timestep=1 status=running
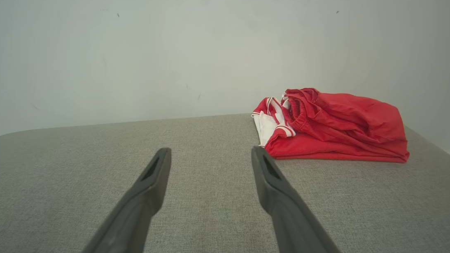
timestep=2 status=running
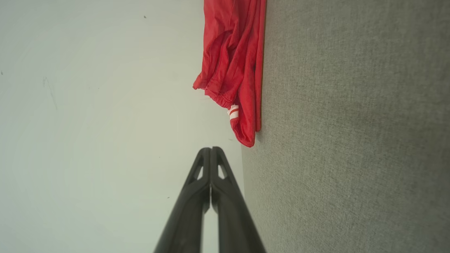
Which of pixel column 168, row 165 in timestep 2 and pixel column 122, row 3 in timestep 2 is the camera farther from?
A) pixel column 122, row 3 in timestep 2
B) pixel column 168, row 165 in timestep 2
B
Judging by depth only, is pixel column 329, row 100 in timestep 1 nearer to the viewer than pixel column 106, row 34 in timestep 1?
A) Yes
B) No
A
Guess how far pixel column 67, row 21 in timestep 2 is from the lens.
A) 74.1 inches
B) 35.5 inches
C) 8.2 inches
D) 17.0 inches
D
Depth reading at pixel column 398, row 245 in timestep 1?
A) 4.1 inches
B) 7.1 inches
B
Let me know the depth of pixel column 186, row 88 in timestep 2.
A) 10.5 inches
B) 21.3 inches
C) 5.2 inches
B
